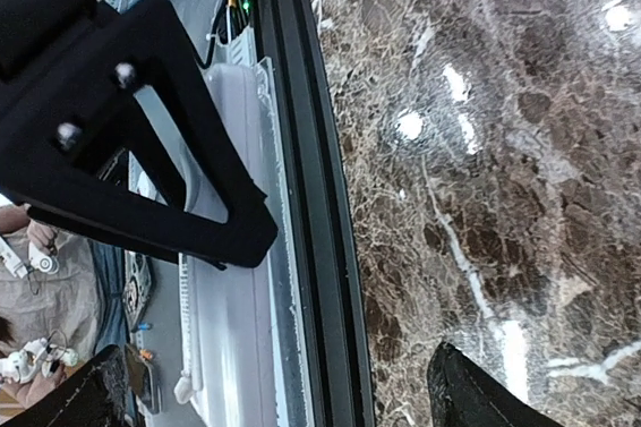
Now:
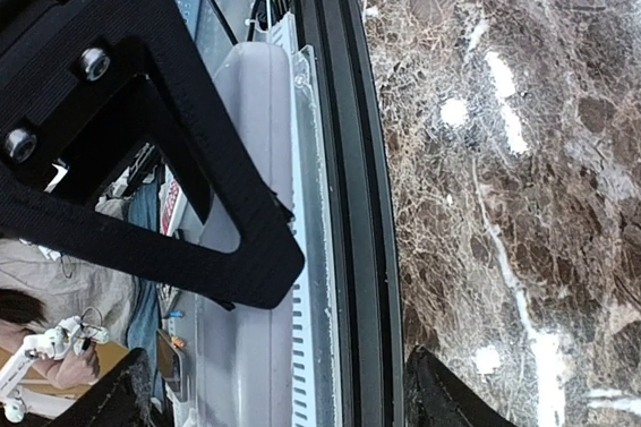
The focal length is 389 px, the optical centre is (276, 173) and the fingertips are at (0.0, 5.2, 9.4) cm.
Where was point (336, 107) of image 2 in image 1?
[294, 114]
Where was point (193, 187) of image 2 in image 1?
[168, 182]
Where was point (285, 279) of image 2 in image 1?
[265, 243]
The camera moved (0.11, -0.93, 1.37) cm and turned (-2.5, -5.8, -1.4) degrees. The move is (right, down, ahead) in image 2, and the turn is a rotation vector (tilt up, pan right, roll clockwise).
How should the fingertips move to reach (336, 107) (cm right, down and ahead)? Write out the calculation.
Match in image 1: (294, 114)
Lens distortion: too large to triangulate
Estimated depth ≈ 28.2 cm
Right of the camera ≈ 4.5 cm
Down from the camera ≈ -4.9 cm
Offset = (right, down, depth) − fingertips = (4.5, -4.9, 28.2) − (0.0, 5.2, 9.4) = (4.5, -10.1, 18.8) cm
Between the fingers? no
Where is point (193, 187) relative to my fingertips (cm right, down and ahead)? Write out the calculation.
Match in image 1: (168, 182)
Lens distortion: small
Without the rotation = (168, 182) rotated by (2.5, 5.8, 1.4) degrees = (209, 163)
Shift in y = 163 − 187 = -24 px
Pixels from centre = 163 − 173 = -10 px
Depth = (focal length × move down − pixels from centre × move ahead) / shift = (389 × (-0.93) − (-10) × 1.37) / (-24) = (-361.77 − (-13.7)) / (-24) = -348.07 / (-24) = 14.5 cm
Right of the camera = (x − centre x) × depth / focal length = (193 − 276) × 14.5 / 389 = -3.1 cm
Down from the camera = (y − centre y) × depth / focal length = (187 − 173) × 14.5 / 389 = 0.5 cm
Offset = (right, down, depth) − fingertips = (-3.1, 0.5, 14.5) − (0.0, 5.2, 9.4) = (-3.1, -4.7, 5.1) cm
Between the fingers? no
